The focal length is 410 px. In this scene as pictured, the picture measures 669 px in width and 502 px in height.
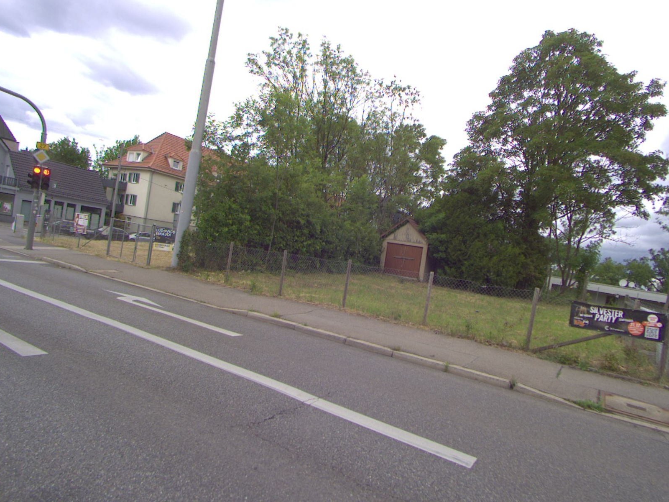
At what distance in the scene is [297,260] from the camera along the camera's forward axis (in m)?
19.1

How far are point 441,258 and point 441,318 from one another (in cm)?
1448

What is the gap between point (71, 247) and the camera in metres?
19.1

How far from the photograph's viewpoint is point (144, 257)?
19.6 m

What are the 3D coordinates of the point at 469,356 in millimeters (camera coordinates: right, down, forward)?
(2533, 1893, 7609)

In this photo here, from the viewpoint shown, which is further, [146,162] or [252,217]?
[146,162]

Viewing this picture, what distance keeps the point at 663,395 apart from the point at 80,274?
14.5 meters

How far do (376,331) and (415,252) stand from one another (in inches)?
710

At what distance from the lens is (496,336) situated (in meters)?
9.46

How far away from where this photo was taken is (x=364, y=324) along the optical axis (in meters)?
9.43

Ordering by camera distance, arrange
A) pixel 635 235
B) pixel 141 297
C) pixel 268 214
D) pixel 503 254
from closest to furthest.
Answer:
1. pixel 141 297
2. pixel 268 214
3. pixel 503 254
4. pixel 635 235

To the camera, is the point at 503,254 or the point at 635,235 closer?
the point at 503,254

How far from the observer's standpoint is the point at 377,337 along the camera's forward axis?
8.20 meters

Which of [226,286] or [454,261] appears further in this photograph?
[454,261]

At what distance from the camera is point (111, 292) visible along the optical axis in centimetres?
989

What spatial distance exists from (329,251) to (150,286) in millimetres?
10372

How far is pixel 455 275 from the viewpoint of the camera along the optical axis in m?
24.5

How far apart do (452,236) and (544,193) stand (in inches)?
219

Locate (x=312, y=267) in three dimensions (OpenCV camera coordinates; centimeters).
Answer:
(-108, 78, 2043)

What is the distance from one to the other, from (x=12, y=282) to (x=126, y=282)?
284cm

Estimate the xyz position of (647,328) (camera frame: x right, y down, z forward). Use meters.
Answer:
(5.64, 1.34, 7.27)

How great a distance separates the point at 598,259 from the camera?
22583 mm

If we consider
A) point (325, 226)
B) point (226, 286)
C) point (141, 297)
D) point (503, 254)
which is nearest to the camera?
point (141, 297)
